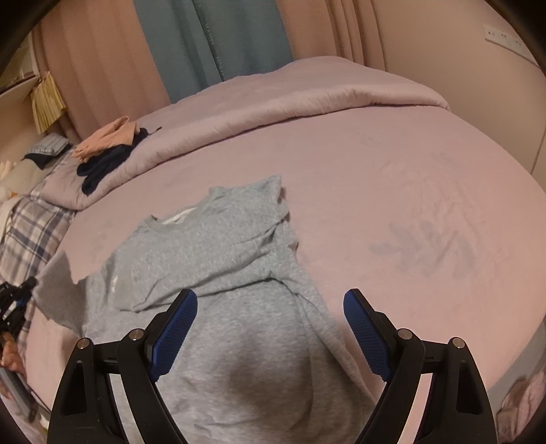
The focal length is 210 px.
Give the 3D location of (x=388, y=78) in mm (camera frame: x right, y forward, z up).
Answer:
(424, 533, 579)

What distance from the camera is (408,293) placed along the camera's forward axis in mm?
186

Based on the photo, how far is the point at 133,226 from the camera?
0.40 metres

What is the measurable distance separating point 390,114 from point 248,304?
604 mm

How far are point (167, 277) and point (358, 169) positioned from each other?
0.36 m

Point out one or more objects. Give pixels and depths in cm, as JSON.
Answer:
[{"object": "folded-back duvet", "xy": [290, 98], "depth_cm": 50.8}, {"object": "dark garment", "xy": [102, 165], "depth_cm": 54.2}]

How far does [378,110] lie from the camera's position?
0.49 m

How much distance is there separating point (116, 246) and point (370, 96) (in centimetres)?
79.0

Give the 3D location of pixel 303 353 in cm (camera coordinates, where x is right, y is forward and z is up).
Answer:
(2.9, 17.7, -11.4)

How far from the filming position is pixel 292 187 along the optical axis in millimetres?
344

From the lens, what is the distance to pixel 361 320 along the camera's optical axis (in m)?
0.09

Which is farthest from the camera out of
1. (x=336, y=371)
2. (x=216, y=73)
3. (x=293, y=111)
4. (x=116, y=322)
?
(x=216, y=73)

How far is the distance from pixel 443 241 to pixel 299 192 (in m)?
0.23

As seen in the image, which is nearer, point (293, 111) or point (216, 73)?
point (293, 111)

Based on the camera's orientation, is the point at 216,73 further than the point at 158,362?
Yes

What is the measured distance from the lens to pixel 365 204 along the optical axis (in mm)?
281

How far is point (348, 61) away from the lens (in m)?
0.81

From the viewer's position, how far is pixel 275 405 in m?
0.15
